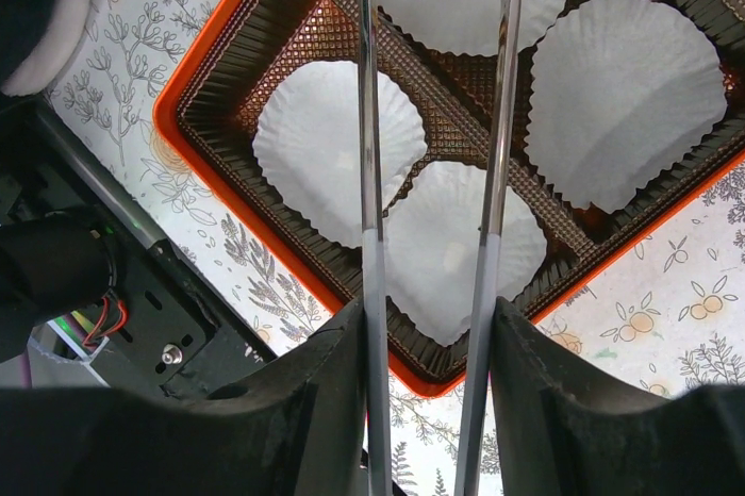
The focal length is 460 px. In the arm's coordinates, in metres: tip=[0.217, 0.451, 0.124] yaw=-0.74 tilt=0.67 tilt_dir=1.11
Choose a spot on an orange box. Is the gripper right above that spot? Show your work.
Orange box: at (189, 144)
Spot straight below the gripper: (475, 233)
Offset right in the image ≈ -0.136 m
Offset up in the image ≈ 0.049 m
Image right, in the arm's axes = (cos(yaw), sin(yaw)) = (cos(-0.74), sin(-0.74)) = (0.738, -0.674)
Image up, in the arm's axes = (-sin(yaw), cos(yaw)) = (0.674, 0.738)
Move = offset right × image right + offset up × image up = -0.136 × (0.738, -0.674) + 0.049 × (0.674, 0.738) = (-0.067, 0.128) m
Target = tip + move = (0.217, 0.451) + (-0.067, 0.128) = (0.150, 0.579) m
Distance to move = √((-0.067)² + 0.128²) = 0.144 m
Lined up (within 0.02 m)? 0.144 ≥ 0.02, so no
